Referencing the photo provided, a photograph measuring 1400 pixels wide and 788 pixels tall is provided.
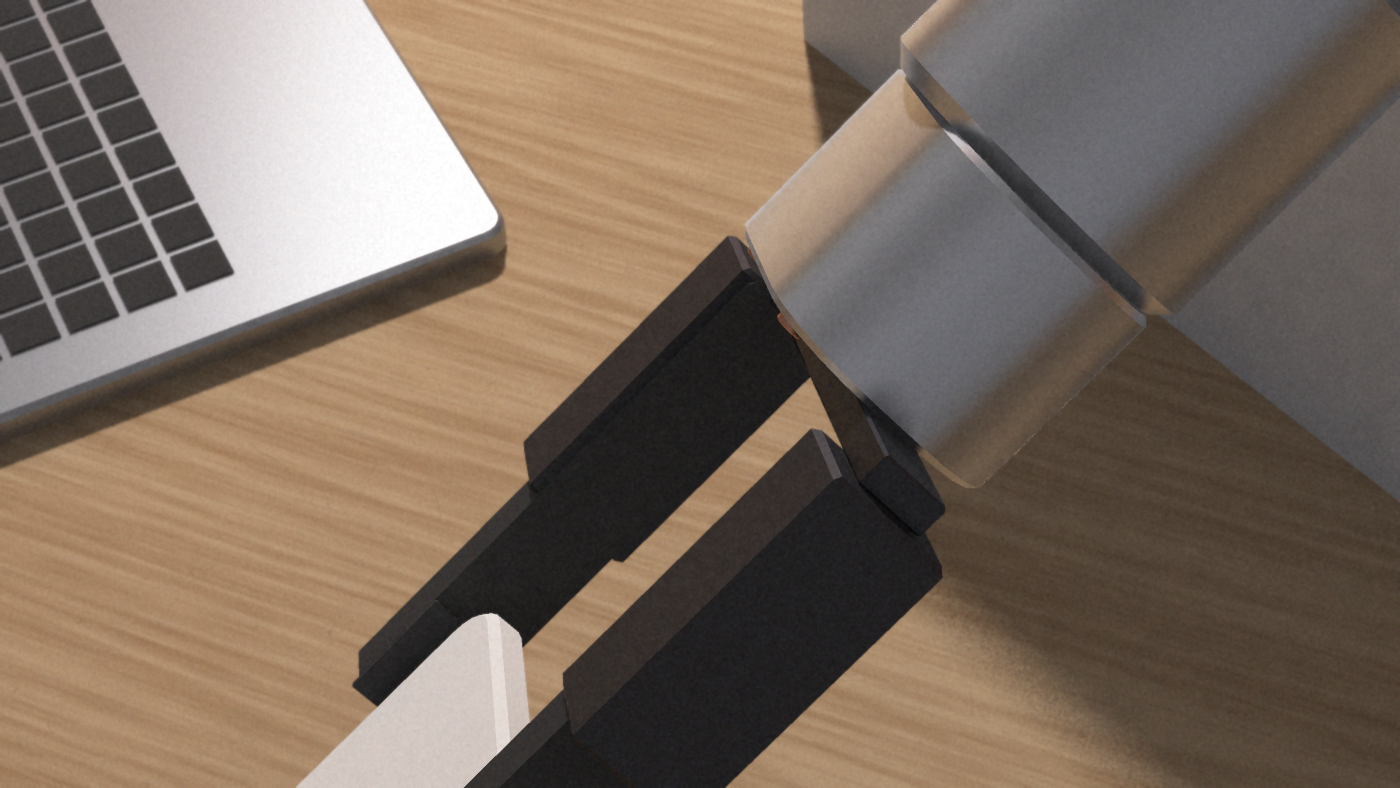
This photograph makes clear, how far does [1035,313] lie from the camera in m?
0.423

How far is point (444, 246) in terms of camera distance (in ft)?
3.006

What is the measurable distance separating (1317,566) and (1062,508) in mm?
74

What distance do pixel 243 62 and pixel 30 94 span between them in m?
0.072

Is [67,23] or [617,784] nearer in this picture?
[617,784]

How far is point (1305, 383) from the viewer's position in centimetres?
84.9

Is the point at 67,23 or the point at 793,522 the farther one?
the point at 67,23

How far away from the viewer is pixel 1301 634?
2.661ft

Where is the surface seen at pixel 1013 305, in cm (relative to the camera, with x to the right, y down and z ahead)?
(4.5, -1.3, 42.2)

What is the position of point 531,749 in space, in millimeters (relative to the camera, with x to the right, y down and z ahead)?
(-25, 52, 424)

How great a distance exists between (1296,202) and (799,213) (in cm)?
38.8

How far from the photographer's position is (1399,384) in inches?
31.93

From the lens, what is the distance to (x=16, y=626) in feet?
2.757

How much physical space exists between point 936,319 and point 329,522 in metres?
0.463

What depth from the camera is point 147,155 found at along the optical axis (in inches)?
37.44

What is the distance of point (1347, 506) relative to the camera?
84.0cm

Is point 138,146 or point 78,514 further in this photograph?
point 138,146

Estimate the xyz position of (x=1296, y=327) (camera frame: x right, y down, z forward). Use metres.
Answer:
(0.172, -0.019, 0.838)

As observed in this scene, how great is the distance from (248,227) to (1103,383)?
27.5cm

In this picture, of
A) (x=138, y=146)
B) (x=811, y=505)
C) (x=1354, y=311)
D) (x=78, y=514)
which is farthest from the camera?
(x=138, y=146)

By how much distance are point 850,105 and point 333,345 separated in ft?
0.631

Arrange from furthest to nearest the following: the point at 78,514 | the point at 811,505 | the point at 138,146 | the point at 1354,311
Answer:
the point at 138,146 > the point at 78,514 > the point at 1354,311 > the point at 811,505

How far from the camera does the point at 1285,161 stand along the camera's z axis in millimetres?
427
